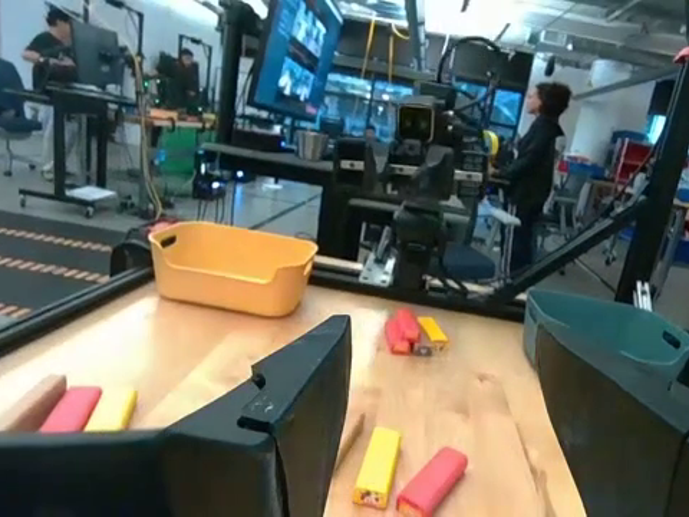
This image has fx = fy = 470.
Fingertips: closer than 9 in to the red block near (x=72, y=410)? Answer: No.
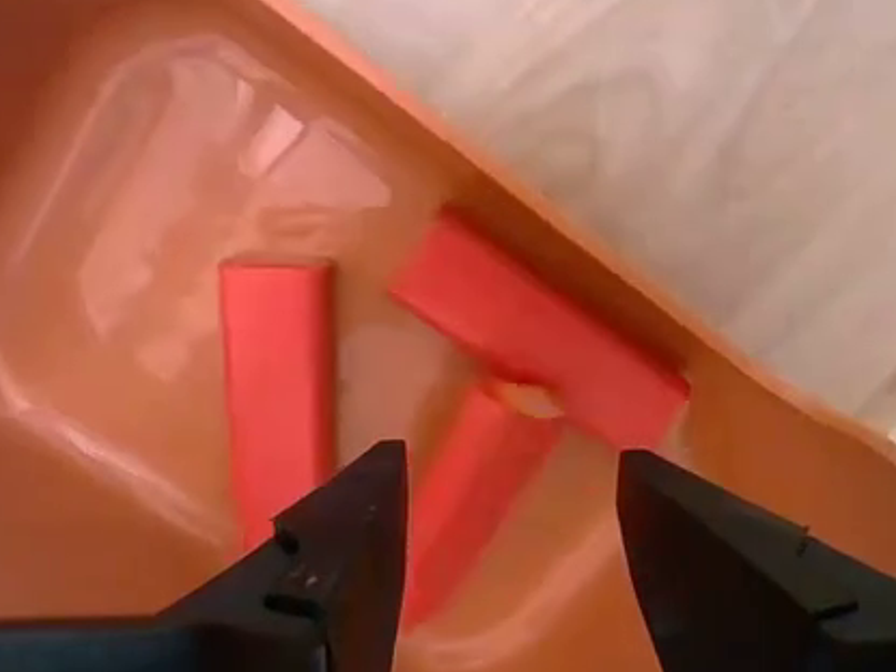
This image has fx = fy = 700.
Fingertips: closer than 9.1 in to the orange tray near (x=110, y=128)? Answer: Yes.
